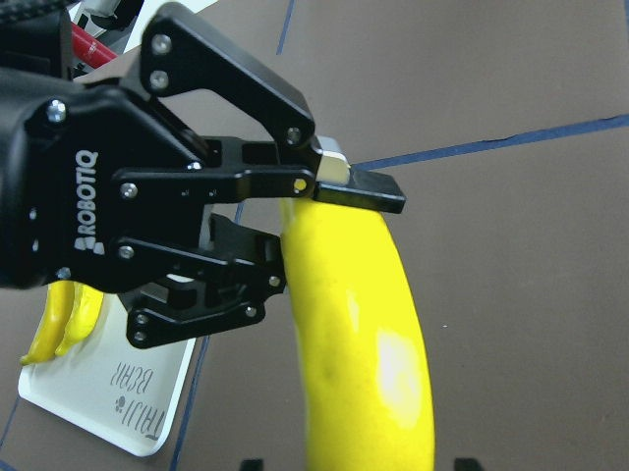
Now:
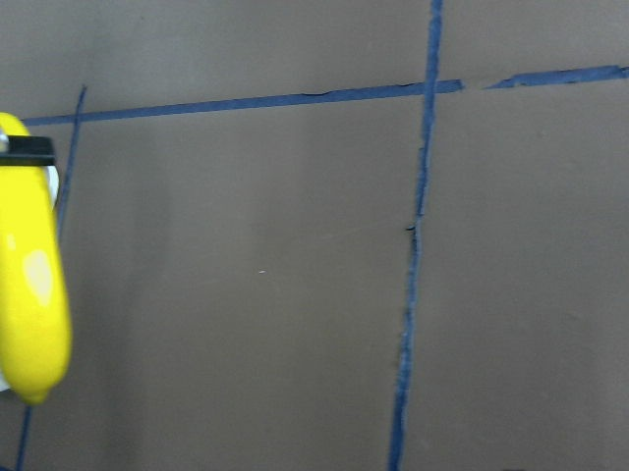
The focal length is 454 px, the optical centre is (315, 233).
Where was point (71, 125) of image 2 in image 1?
hidden
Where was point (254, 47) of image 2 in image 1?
[425, 106]
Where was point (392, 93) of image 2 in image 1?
[594, 127]
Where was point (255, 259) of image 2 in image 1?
[434, 313]
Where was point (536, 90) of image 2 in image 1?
out of view
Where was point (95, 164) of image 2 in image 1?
[259, 227]
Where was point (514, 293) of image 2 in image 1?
out of view
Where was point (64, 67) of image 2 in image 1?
hidden
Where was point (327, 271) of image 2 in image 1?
[530, 323]
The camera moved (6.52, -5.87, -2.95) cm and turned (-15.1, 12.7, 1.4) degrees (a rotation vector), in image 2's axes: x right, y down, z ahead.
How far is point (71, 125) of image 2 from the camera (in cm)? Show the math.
In image 1: hidden, so can't triangulate
Depth ≈ 52.7 cm
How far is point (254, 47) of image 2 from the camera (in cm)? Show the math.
In image 1: (425, 106)
Lens distortion: small
Corrected for the turn = (425, 106) rotated by (15.1, -12.7, -1.4) degrees = (324, -33)
Parallax in y = -33 − 47 = -80 px
Pixels from centre = -33 − 233 = -266 px
Depth = (focal length × move down − pixels from centre × move ahead) ÷ parallax = (454 × (-5.87) − (-266) × (-2.95)) ÷ (-80) = (-2664.98 − 784.7) ÷ (-80) = -3449.68 ÷ (-80) = 43.1 cm
